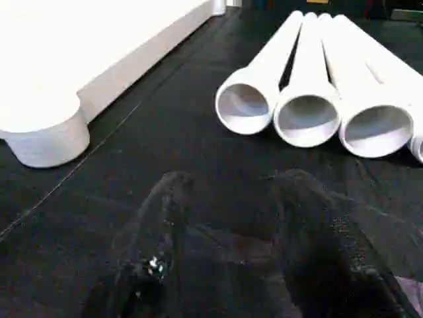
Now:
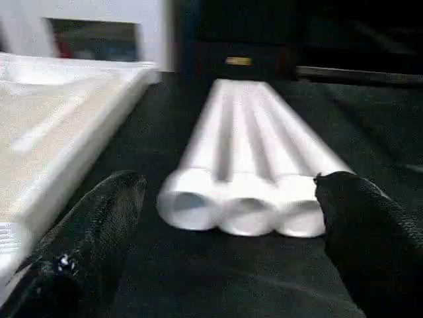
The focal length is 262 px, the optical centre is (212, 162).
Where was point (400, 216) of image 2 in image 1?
on the gripper
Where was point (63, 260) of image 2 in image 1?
on the gripper
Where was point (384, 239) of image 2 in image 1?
on the gripper
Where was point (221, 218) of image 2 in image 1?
[274, 121]
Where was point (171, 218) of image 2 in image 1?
[220, 117]
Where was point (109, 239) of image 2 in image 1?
on the gripper
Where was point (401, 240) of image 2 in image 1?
on the gripper
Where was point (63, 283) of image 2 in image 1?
on the gripper
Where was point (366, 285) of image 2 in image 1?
on the gripper
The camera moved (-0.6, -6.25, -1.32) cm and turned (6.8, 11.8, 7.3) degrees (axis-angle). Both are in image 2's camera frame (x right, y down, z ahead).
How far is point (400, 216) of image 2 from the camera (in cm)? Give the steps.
Match in image 1: it moves with the camera, so can't triangulate
Depth ≈ 6.7 cm
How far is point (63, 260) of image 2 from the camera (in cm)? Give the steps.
Match in image 1: it moves with the camera, so can't triangulate
Depth ≈ 5.5 cm
